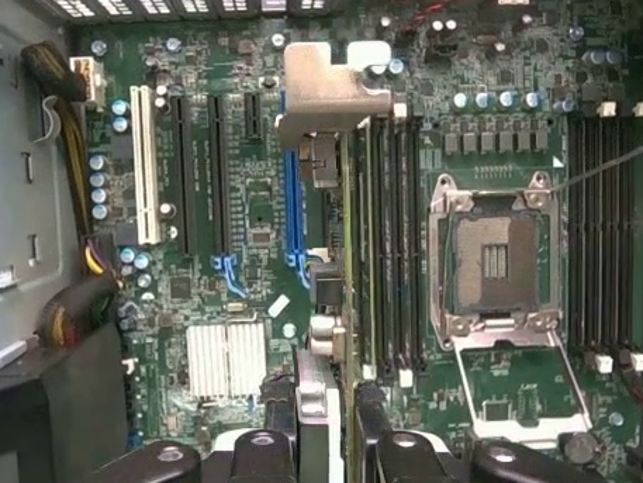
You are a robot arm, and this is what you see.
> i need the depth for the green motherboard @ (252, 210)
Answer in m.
about 0.315 m
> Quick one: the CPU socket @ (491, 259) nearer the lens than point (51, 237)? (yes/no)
no
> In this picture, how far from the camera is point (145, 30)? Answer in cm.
about 30.1 cm
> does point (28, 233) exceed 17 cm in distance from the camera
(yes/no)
yes
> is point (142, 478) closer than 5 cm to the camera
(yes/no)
no
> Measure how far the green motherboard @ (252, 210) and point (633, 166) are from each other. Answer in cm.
about 22.3 cm
